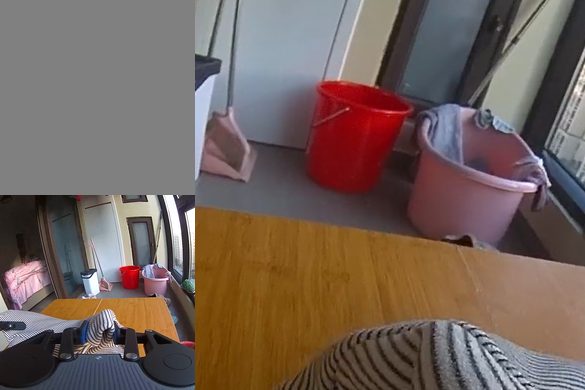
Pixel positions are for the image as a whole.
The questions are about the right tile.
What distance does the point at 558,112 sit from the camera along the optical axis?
1.967 metres

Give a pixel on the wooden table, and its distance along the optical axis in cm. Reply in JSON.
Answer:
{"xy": [250, 291], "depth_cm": 34.4}

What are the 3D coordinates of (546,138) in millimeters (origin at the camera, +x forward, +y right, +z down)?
(2013, 617, -239)

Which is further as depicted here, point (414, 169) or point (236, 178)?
point (414, 169)

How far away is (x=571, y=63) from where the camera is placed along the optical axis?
1.905 meters

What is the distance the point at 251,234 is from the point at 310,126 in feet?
5.327

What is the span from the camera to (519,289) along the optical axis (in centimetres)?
44.0

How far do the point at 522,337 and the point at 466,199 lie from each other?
117.7cm

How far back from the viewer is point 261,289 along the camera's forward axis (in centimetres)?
34.7

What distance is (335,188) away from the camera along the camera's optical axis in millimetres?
1794

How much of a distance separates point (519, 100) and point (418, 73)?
42.5 cm

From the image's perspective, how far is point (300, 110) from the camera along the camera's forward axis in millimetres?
1952

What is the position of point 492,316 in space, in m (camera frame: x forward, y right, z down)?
(0.390, 0.079, 0.094)

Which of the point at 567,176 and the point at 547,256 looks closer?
the point at 547,256

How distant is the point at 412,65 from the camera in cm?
198.5

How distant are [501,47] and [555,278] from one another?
5.324 feet

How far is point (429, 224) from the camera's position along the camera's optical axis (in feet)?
5.345
